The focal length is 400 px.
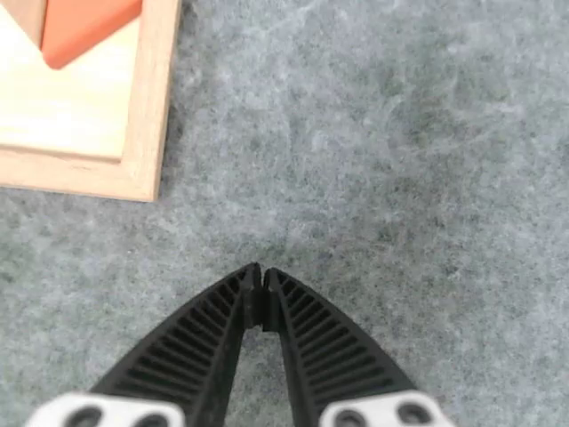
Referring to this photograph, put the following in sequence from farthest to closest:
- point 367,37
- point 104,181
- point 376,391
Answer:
point 367,37 → point 104,181 → point 376,391

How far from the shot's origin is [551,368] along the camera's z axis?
0.158 m

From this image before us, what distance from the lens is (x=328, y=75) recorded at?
0.146m

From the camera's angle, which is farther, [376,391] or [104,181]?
[104,181]

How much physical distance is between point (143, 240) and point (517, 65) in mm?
156

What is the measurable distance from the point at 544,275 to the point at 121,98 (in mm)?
169

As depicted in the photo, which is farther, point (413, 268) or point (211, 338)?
point (413, 268)

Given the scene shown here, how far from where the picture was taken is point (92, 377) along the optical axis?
0.420ft

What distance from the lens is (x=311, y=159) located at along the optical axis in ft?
0.471

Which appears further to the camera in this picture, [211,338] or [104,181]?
[104,181]

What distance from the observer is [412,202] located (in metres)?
0.150

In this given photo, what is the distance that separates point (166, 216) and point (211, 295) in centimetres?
3.6

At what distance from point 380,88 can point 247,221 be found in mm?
70

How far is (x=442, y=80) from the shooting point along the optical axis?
15.4 centimetres

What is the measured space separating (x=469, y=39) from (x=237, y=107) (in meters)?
0.094

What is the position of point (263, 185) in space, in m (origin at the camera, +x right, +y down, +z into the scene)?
(-0.006, -0.008, 0.140)

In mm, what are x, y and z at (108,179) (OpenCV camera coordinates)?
(-54, -9, 127)

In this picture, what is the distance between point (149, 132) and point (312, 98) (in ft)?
0.189

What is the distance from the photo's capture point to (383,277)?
0.481ft

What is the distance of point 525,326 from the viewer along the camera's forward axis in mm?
156

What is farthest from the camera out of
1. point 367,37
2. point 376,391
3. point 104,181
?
point 367,37

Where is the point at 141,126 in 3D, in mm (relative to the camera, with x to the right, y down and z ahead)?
(-44, -26, 128)

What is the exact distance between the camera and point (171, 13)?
0.128 metres
